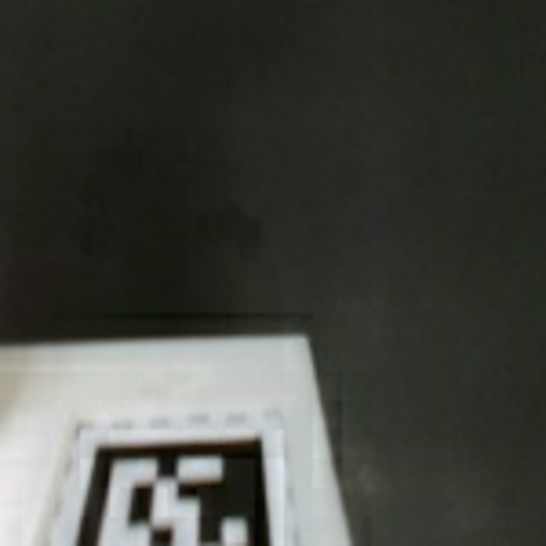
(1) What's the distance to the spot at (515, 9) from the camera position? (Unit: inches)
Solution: roughly 5.1 inches
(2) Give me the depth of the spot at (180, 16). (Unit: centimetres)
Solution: roughly 12.3 centimetres
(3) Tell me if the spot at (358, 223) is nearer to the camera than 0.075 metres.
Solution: nope
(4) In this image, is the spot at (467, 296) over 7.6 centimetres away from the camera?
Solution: yep
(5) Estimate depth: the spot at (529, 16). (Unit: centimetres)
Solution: roughly 13.1 centimetres
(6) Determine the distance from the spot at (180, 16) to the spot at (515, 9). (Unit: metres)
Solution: roughly 0.072 metres
